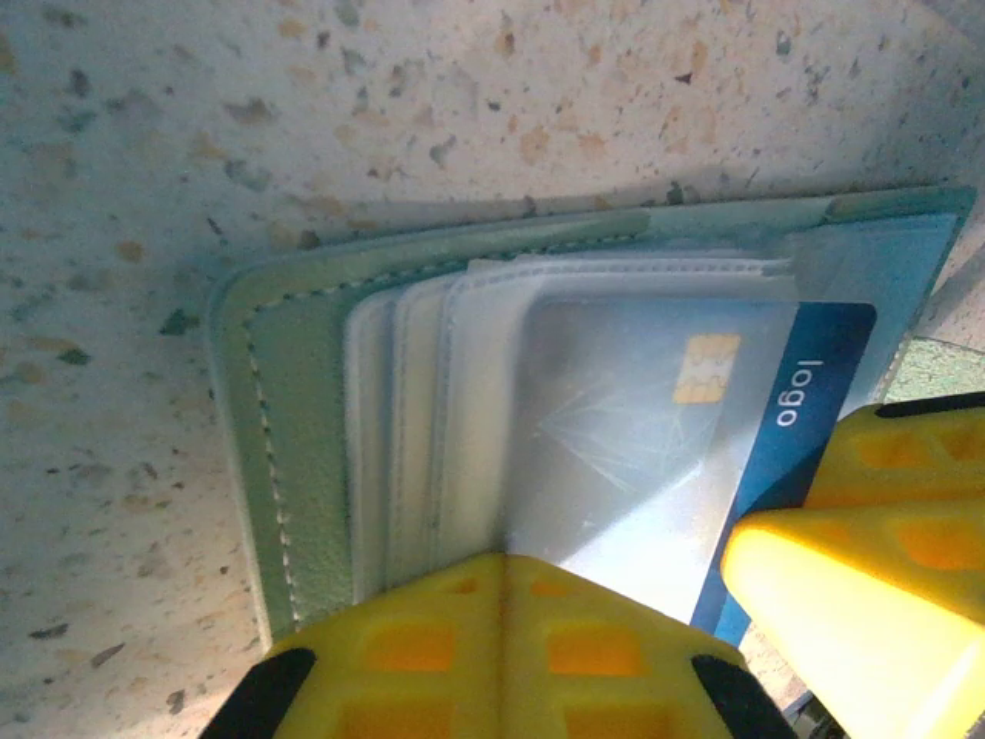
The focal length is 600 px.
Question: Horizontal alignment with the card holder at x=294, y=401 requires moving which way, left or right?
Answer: Left

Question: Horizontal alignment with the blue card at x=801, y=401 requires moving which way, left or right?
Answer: Right

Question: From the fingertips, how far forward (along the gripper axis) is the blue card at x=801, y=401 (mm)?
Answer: 13 mm

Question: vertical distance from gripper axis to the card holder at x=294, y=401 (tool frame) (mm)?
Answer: 40 mm up

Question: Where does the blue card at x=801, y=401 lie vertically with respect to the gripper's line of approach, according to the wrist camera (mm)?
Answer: 27 mm up

